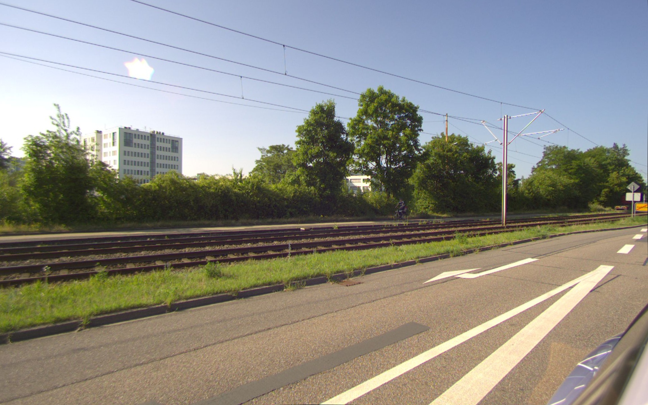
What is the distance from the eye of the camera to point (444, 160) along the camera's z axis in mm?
34606

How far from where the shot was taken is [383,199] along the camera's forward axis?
31.2 meters

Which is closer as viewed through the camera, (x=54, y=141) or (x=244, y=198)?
(x=54, y=141)

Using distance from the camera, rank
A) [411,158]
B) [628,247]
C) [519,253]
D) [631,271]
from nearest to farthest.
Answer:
1. [631,271]
2. [519,253]
3. [628,247]
4. [411,158]

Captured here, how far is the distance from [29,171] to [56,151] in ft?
5.67

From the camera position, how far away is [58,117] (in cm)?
1659

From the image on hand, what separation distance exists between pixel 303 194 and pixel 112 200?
12830 mm

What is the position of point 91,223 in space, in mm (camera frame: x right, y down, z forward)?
(-11820, 1231, 17399)

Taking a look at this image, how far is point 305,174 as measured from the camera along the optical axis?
28.0 metres

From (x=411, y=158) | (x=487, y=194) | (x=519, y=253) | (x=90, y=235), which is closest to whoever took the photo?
(x=519, y=253)

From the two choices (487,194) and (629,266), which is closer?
(629,266)

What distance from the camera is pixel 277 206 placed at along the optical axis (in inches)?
947

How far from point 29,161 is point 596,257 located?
22.8m

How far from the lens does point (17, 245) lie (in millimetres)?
10858

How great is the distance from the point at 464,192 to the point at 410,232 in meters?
24.1

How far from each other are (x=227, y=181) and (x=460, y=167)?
78.8ft

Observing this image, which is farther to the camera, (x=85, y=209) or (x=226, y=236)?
(x=85, y=209)

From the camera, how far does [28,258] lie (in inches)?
355

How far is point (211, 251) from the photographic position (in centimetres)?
997

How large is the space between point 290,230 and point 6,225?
503 inches

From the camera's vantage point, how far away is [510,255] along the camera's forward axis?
9667mm

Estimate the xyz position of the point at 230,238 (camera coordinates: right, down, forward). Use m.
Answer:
(-3.69, 1.58, 13.91)

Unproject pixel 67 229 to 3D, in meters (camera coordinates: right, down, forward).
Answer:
(-12.23, 1.44, 16.26)
